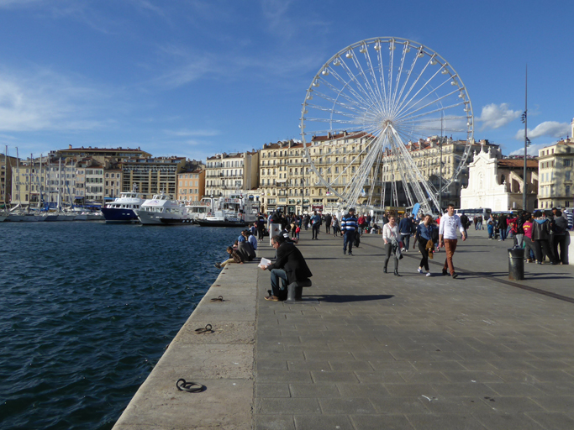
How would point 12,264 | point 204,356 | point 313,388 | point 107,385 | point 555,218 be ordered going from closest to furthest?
point 313,388
point 204,356
point 107,385
point 555,218
point 12,264

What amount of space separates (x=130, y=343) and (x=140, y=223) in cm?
7414

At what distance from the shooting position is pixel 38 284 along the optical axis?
15.2 m

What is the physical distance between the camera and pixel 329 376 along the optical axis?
179 inches

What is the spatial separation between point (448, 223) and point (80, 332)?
27.5 ft

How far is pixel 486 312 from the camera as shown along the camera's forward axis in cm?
773

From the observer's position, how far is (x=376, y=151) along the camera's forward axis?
118ft

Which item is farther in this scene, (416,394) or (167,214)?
(167,214)

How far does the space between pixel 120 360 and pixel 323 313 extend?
10.4ft

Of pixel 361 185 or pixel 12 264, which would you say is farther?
pixel 361 185

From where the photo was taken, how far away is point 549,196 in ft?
236

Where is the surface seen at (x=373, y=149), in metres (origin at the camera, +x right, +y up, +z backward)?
(6.39, 4.87, -36.04)

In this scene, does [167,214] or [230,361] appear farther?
[167,214]

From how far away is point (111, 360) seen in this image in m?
7.43

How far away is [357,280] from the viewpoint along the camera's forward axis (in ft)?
37.0

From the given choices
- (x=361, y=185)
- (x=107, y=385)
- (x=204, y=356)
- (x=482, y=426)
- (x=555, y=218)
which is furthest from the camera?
(x=361, y=185)

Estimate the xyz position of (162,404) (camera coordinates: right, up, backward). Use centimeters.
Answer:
(-100, -152, -390)

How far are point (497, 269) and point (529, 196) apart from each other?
71.7 meters

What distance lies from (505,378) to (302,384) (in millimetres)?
1925

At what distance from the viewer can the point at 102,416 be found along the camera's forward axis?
544 centimetres

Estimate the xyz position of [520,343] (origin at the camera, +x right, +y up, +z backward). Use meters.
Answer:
(2.80, -1.54, -5.86)

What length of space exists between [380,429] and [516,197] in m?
74.8

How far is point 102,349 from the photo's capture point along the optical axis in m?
8.04
